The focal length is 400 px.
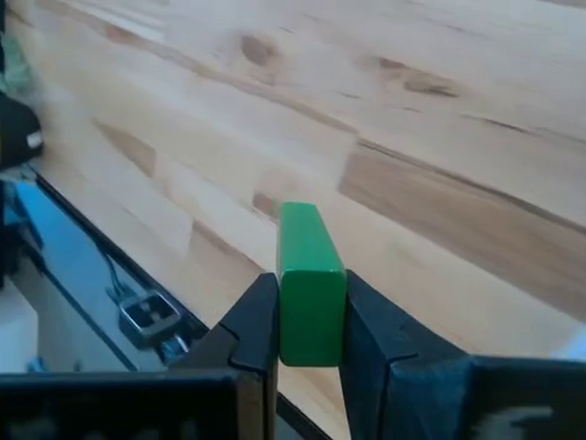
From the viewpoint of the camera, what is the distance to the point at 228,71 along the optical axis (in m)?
0.31

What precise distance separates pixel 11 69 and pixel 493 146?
59.0cm

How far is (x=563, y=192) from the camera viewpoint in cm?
20.7

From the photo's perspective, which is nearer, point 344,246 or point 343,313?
point 343,313

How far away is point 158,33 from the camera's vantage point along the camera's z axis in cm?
34.5

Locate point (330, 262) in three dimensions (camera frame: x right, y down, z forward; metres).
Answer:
(0.009, 0.010, 0.094)

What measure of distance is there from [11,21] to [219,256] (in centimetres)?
44.5

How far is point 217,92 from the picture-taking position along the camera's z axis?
319 mm

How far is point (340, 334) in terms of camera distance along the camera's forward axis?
8.7 cm

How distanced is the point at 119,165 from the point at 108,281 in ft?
0.46

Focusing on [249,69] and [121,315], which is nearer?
[249,69]

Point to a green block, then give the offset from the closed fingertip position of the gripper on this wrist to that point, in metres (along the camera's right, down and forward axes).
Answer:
(310,284), offset (0.001, -0.005, -0.022)

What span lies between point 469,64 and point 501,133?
41mm

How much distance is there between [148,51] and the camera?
35.6 centimetres

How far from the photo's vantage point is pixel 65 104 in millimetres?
453

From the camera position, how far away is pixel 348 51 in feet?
0.83

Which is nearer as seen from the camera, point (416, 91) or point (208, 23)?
point (416, 91)

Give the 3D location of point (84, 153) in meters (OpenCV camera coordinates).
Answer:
(-0.242, -0.077, 0.445)
